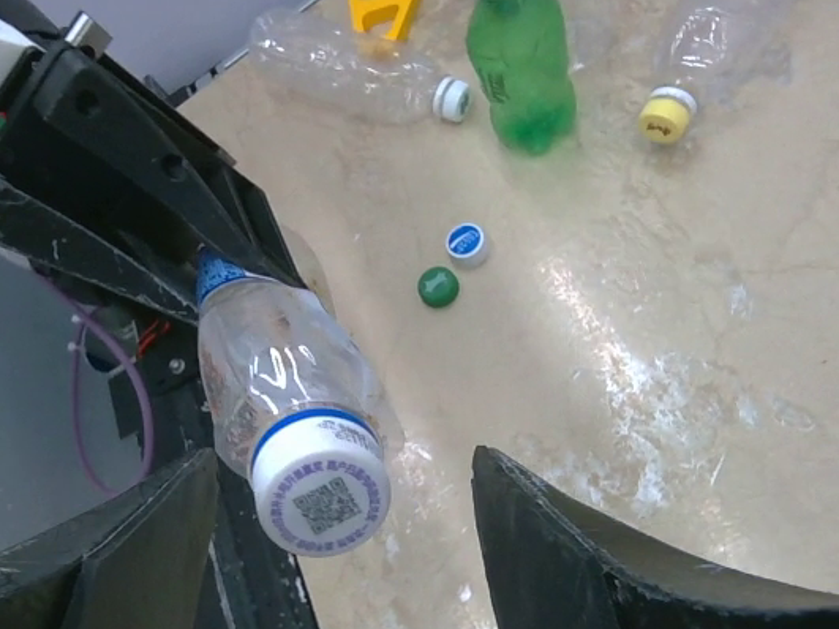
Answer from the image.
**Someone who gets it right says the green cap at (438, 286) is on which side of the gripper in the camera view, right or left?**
right

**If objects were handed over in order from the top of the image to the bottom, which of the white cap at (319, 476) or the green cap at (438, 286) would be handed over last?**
the white cap

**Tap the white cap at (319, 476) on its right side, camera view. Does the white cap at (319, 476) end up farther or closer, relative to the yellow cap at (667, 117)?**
farther

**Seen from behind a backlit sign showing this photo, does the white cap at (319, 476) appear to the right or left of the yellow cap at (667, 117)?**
right

